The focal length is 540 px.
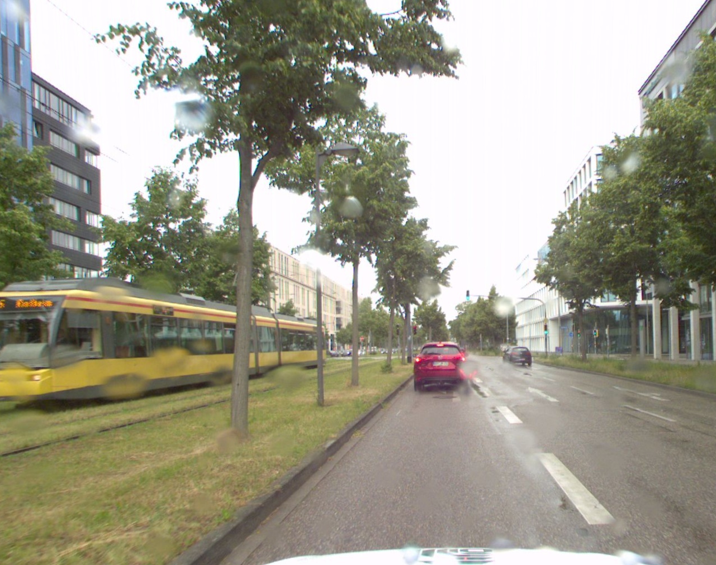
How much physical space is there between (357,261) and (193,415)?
6644 mm

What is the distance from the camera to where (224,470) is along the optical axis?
607cm

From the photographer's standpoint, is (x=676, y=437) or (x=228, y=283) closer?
(x=676, y=437)

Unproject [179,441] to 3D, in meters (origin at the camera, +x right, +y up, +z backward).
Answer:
(-2.65, -2.43, -8.58)

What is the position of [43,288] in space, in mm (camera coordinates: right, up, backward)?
(-8220, -253, -16108)

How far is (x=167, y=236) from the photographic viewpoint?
102 ft

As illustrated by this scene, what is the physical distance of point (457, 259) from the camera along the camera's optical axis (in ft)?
122

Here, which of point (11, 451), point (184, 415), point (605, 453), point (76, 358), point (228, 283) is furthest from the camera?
point (228, 283)

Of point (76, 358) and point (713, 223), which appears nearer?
point (76, 358)

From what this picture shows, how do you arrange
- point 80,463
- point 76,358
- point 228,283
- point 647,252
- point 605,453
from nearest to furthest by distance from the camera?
point 605,453, point 80,463, point 76,358, point 647,252, point 228,283

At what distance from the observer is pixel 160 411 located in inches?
515

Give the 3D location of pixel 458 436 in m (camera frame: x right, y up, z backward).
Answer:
(1.65, -2.49, -8.50)

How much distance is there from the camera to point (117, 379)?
15.7 metres

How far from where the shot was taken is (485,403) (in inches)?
533

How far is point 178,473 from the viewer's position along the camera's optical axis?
6077 mm

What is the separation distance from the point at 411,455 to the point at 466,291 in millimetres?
40483

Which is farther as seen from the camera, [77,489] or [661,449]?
[661,449]

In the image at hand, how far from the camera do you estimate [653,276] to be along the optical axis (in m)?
25.1

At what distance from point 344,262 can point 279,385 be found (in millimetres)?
6083

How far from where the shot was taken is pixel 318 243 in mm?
15521

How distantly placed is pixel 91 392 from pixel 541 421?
1141 cm

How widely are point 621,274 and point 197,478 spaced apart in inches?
999

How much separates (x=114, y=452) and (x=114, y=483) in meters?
2.64
